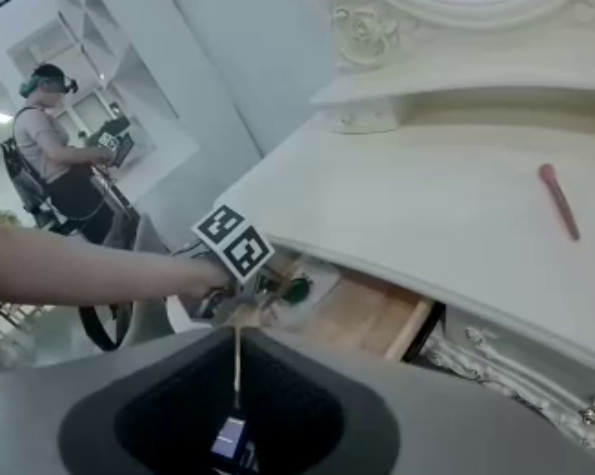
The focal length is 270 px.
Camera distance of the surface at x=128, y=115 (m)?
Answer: 1.436 metres, roughly.
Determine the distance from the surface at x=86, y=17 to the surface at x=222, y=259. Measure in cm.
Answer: approx 142.4 centimetres
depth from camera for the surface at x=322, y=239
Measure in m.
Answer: About 0.395 metres from the camera.
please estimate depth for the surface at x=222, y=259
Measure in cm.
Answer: 33.2 centimetres, roughly.
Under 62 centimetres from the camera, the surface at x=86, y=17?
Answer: No
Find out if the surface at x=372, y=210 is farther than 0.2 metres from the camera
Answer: Yes
